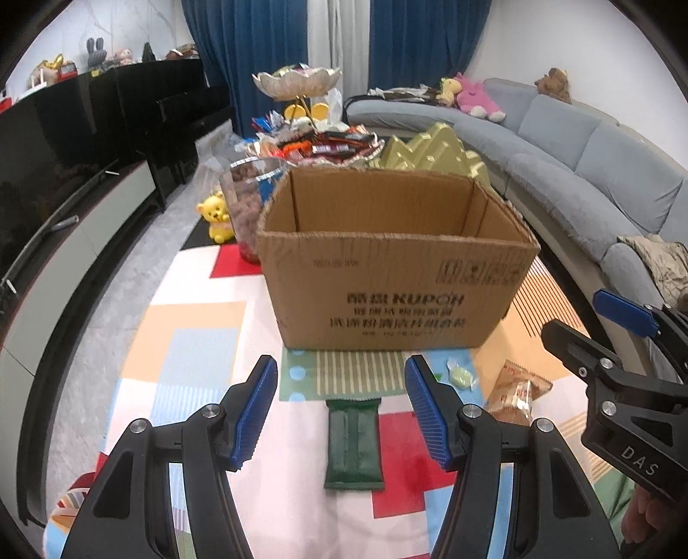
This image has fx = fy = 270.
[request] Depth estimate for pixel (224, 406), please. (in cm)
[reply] I'd estimate 7.9 cm.
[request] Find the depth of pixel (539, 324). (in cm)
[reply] It's about 29.8 cm away.
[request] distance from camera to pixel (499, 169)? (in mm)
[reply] 1093 mm.
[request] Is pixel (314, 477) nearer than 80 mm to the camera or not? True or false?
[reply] false
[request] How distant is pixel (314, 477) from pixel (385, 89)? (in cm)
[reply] About 273.2 cm, straight-line.
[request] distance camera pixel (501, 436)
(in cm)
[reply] Depth: 6.0 cm.
